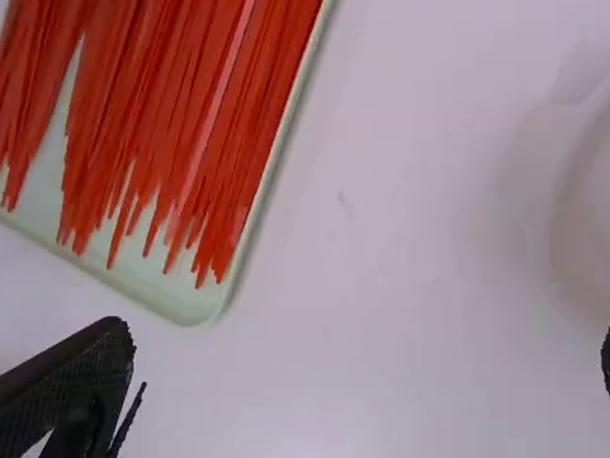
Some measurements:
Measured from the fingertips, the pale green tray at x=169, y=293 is 0.29 m away.
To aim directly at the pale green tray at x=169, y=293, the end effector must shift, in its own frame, down.
